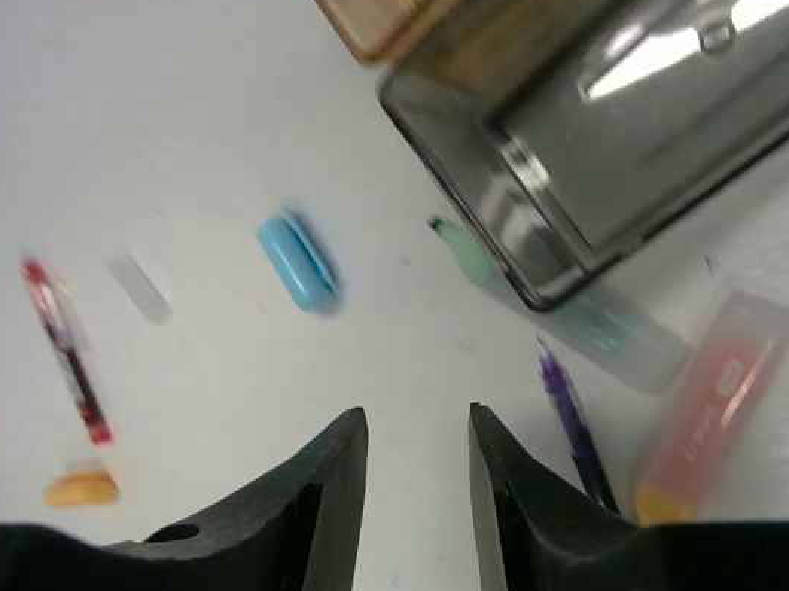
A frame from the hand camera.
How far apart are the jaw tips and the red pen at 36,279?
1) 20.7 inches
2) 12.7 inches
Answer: 2)
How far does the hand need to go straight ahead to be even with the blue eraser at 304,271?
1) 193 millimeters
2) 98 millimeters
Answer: 2)
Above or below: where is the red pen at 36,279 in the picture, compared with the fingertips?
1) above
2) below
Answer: 1)
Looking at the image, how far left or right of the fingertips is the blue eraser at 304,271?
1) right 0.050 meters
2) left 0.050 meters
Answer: 2)
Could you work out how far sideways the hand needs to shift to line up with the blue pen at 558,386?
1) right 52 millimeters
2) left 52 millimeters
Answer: 1)
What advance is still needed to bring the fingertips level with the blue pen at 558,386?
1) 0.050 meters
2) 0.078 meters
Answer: 1)
